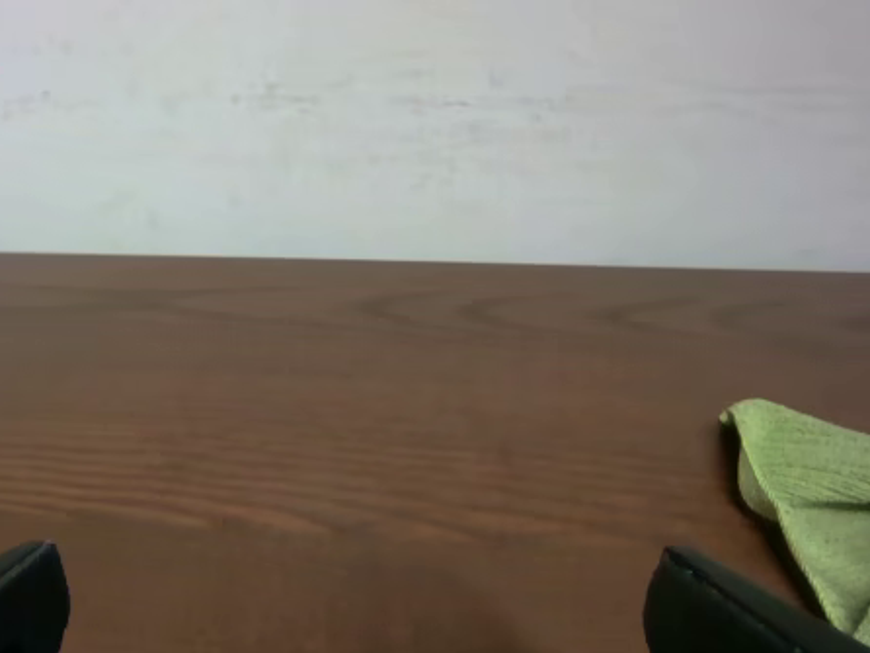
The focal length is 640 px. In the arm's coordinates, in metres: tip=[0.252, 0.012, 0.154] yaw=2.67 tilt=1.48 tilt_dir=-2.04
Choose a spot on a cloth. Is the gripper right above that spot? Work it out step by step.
Cloth: pixel (865, 496)
Where the gripper would land: below the image
Offset right in the image ~ 0.276 m
Offset up in the image ~ 0.185 m
Image right, in the arm's axes = (cos(yaw), sin(yaw)) = (cos(2.67), sin(2.67)) = (-0.891, 0.454)
Image up, in the arm's axes = (-sin(yaw), cos(yaw)) = (-0.454, -0.891)
Move = offset right * image right + offset up * image up = 0.276 * (-0.891, 0.454) + 0.185 * (-0.454, -0.891) = (-0.330, -0.040) m
New position = tip + move = (0.252, 0.012) + (-0.330, -0.040) = (-0.078, -0.028) m
Distance to move = sqrt((-0.330)**2 + (-0.040)**2) = 0.332 m
Lined up (within 0.02 m)? 0.332 >= 0.02, so no
